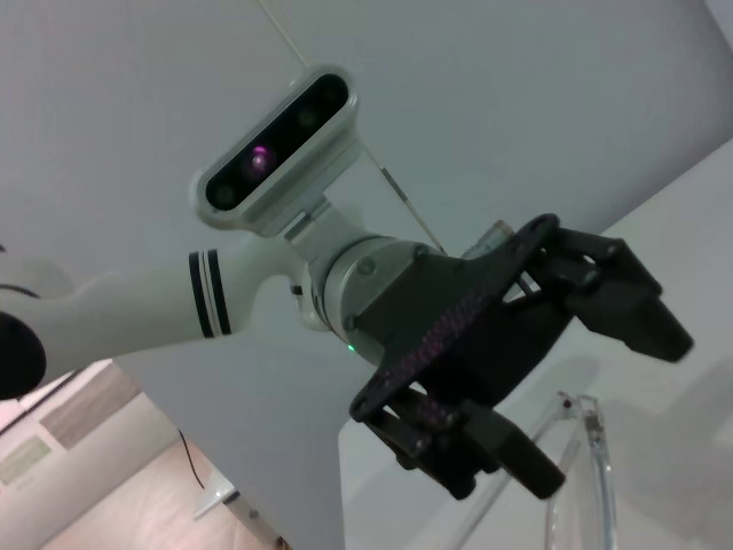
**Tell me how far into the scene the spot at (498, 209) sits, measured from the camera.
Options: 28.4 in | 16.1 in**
28.4 in

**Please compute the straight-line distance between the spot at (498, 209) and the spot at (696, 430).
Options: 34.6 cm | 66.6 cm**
34.6 cm

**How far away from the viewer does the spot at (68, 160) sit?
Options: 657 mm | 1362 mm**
657 mm

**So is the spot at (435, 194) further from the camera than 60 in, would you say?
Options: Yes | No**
No

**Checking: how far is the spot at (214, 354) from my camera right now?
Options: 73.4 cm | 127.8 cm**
73.4 cm

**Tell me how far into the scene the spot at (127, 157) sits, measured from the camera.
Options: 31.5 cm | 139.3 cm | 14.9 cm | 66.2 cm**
66.2 cm

